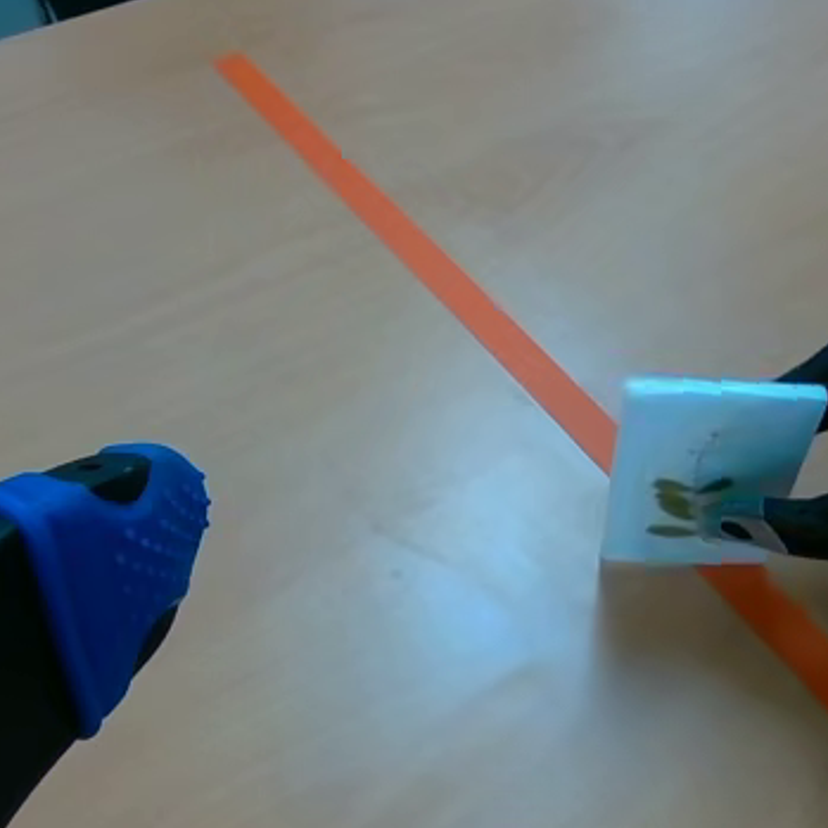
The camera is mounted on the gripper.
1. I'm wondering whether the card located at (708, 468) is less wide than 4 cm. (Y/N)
N
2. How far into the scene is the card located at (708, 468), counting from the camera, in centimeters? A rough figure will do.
30
